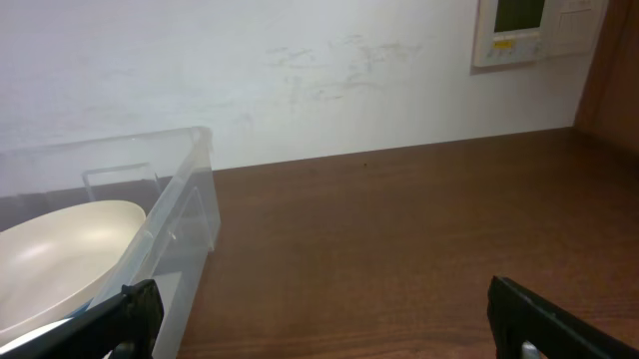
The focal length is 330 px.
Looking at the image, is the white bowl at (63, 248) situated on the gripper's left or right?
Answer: Going by the photo, left.
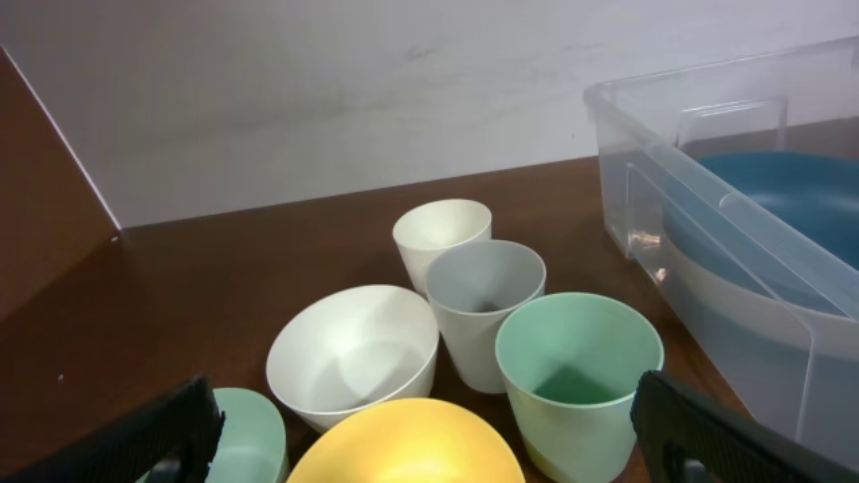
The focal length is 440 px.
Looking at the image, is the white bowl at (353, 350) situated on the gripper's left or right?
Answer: Going by the photo, left.
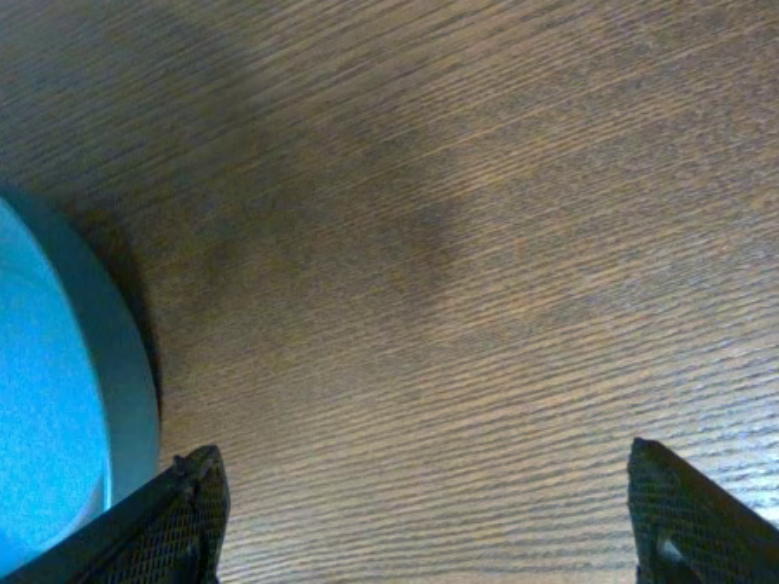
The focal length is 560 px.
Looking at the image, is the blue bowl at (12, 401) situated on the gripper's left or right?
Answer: Going by the photo, left.
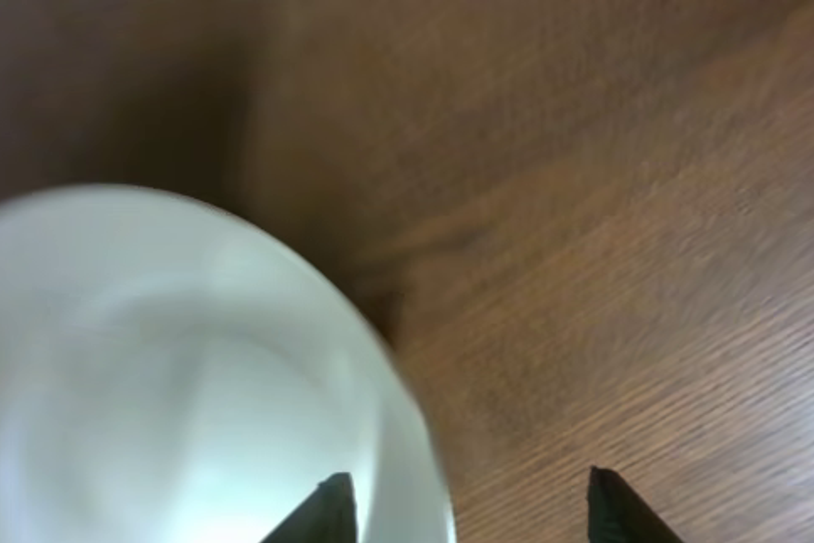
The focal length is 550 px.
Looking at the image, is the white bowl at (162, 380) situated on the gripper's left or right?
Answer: Going by the photo, left.
